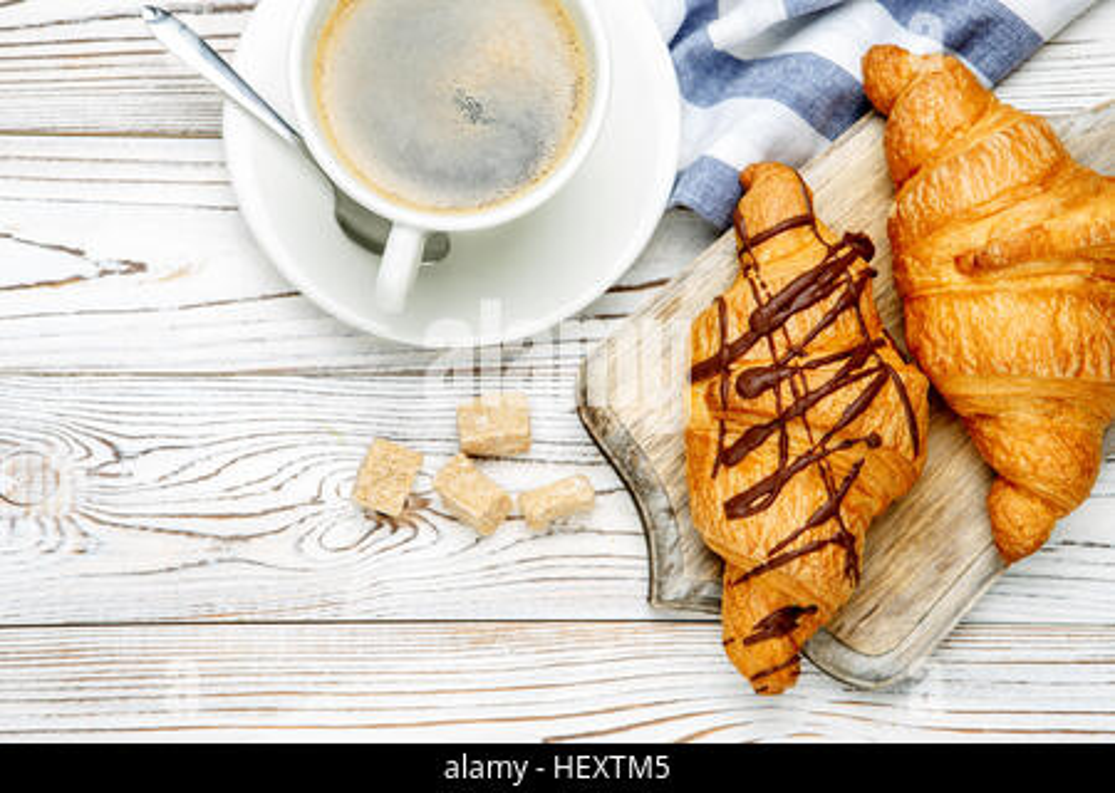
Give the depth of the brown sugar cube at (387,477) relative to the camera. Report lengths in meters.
Approx. 0.494 m
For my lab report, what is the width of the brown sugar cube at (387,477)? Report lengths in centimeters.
Approx. 1.8 cm
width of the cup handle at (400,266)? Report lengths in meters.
Approx. 0.011 m
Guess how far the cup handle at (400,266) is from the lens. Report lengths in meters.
Approx. 0.414 m
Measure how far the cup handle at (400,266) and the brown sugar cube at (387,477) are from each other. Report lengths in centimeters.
Approx. 10.2 cm
